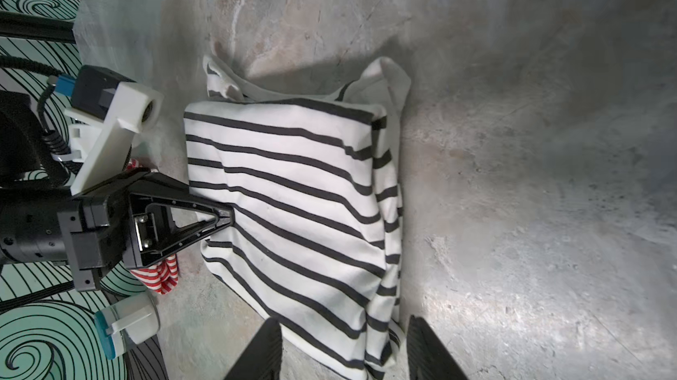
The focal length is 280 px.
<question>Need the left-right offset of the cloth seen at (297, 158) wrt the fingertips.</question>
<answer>Left by 2.5 cm</answer>
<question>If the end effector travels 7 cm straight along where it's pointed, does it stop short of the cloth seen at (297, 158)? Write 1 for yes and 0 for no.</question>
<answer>1</answer>
